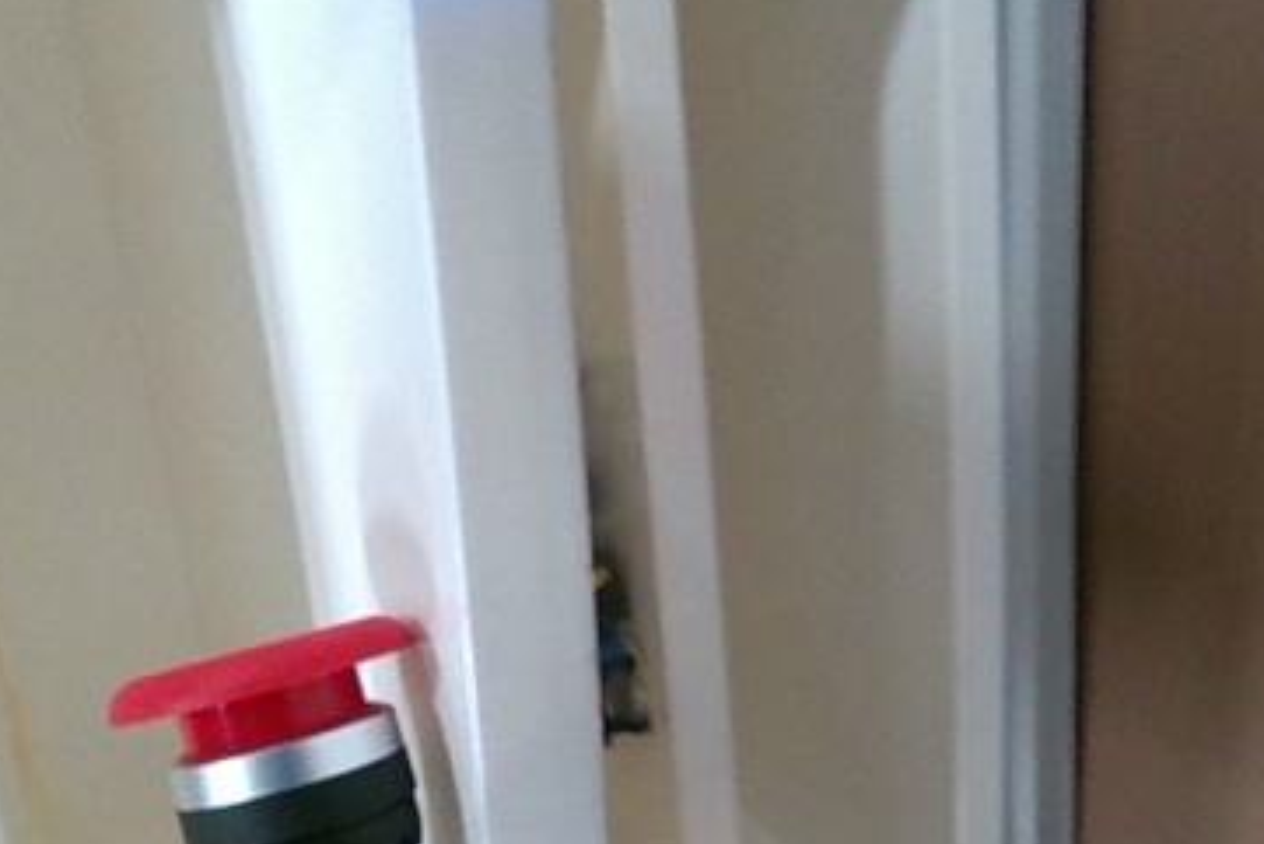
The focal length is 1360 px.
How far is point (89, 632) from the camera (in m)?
0.271
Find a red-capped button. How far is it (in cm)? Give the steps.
Position in the image: (285, 691)
Edges: (256, 649), (281, 744)
Apparent span = √((281 - 256)² + (744 - 649)²) = 98 px
Actual span ≈ 1.1 cm
Depth = focal length · actual span / apparent span = 1360 · 1.1 / 98 = 15.3 cm
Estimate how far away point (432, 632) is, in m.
0.146
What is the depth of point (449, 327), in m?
0.116
